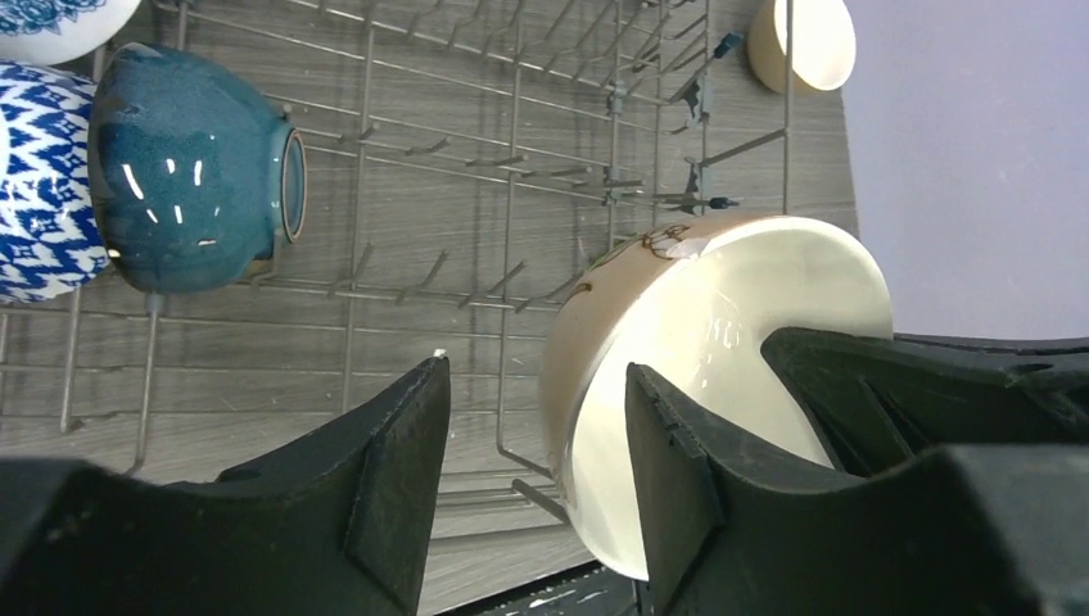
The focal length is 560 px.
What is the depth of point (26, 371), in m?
0.290
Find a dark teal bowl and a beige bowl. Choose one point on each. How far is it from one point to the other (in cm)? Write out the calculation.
Dark teal bowl: pixel (194, 148), depth ≈ 24.2 cm
Beige bowl: pixel (826, 44), depth ≈ 55.8 cm
Offset across the image ≈ 48.3 cm
Depth offset = 55.8 − 24.2 = 31.6 cm
Total distance = √(offset across the image² + depth offset²) = √(48.3² + 31.6²) = 57.7 cm
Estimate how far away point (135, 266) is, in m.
0.246
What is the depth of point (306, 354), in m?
0.379
